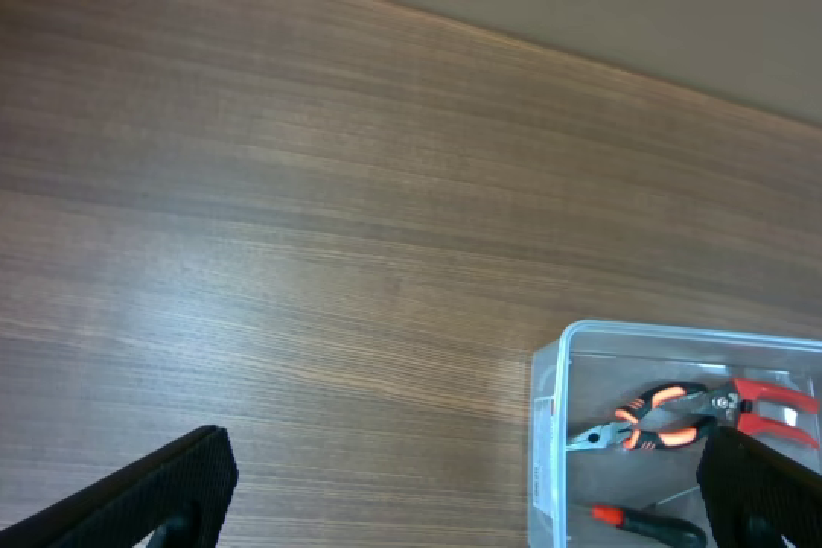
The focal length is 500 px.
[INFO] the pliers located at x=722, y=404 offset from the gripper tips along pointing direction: 271 millimeters
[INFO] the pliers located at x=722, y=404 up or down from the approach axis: down
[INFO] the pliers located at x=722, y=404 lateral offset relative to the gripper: 221 millimeters to the right
